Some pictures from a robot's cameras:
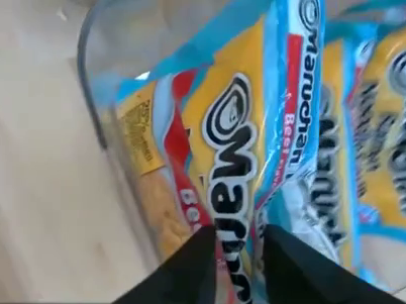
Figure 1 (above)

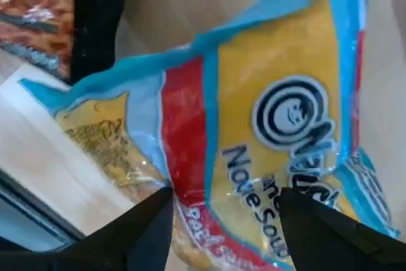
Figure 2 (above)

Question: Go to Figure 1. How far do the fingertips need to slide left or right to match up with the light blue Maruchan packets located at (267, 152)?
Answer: right 0.5 centimetres

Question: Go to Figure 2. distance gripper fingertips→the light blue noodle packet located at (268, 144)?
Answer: 3.0 centimetres

